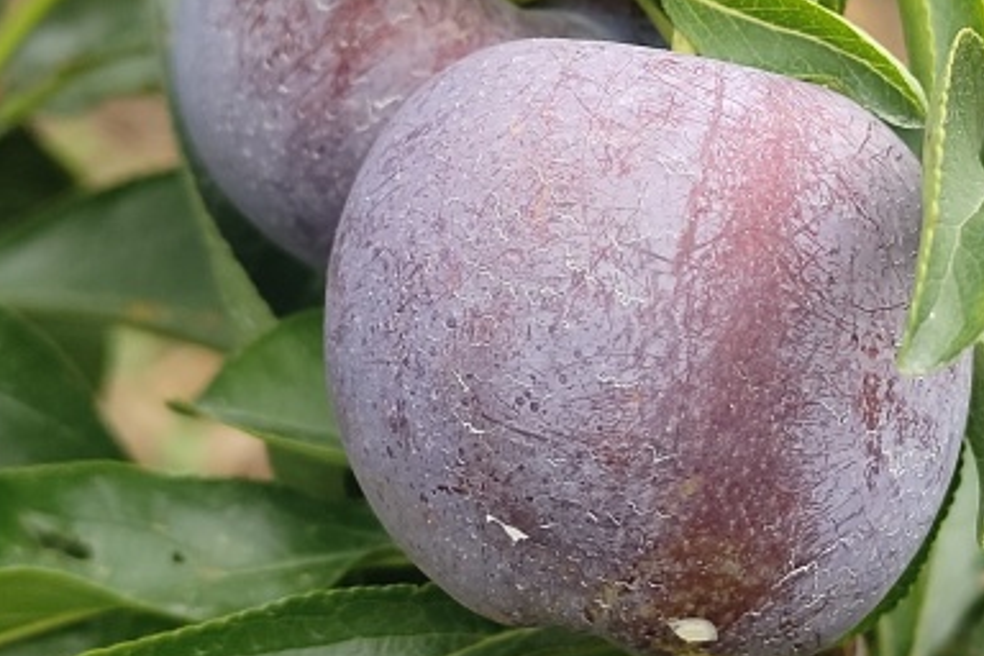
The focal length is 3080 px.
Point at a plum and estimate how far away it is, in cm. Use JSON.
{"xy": [639, 352], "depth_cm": 23.0}
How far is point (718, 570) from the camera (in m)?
0.235
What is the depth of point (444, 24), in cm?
26.5
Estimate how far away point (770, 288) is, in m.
0.231
